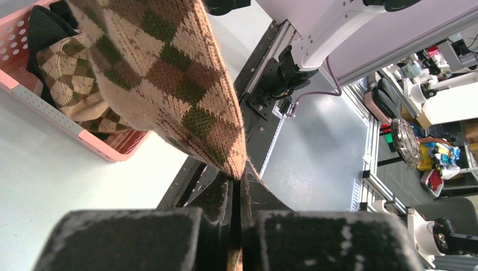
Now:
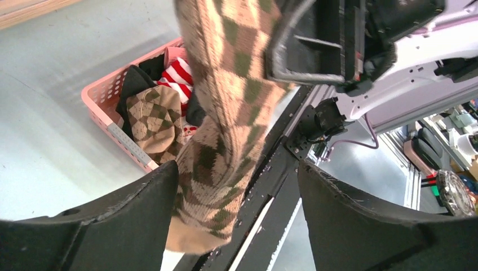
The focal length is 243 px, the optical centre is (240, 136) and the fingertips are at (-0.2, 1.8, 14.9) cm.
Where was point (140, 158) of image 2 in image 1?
[67, 128]
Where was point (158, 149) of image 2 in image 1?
[90, 115]
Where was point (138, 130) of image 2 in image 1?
[59, 93]
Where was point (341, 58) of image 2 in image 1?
out of view
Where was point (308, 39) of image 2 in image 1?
out of view
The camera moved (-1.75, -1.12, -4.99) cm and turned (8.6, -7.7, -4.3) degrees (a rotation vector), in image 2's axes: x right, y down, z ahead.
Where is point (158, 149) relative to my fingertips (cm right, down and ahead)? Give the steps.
Match in image 1: (90, 115)
Lens distortion: small
Corrected for the turn = (90, 115) rotated by (-8.6, 7.7, 4.3) degrees = (133, 143)
Disparity in x = 133 − 158 = -25 px
Pixels from centre = 133 − 240 = -107 px
Depth = (focal length × move right − pixels from centre × move ahead) / disparity = (243 × (-1.75) − (-107) × (-4.99)) / (-25) = (-425.25 − 533.93) / (-25) = -959.18 / (-25) = 38.4 cm
Right of the camera = (x − centre x) × depth / focal length = (158 − 240) × 38.4 / 243 = -13.0 cm
Down from the camera = (y − centre y) × depth / focal length = (149 − 136) × 38.4 / 243 = 2.1 cm
From the fingertips = (right, down, depth) − fingertips = (-13.0, 2.1, 38.4) − (-0.2, 1.8, 14.9) = (-12.8, 0.3, 23.5) cm
Would closing now pinch that exact spot? no
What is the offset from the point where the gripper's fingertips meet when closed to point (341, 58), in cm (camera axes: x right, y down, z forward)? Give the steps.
Match in image 1: out of view, so can't triangulate
Estimated depth ≈ 16.4 cm
Right of the camera = (x − centre x) × depth / focal length = (341 − 240) × 16.4 / 243 = 6.8 cm
Down from the camera = (y − centre y) × depth / focal length = (58 − 136) × 16.4 / 243 = -5.3 cm
From the fingertips = (right, down, depth) − fingertips = (6.8, -5.3, 16.4) − (-0.2, 1.8, 14.9) = (7.0, -7.1, 1.5) cm
Would closing now pinch that exact spot? no
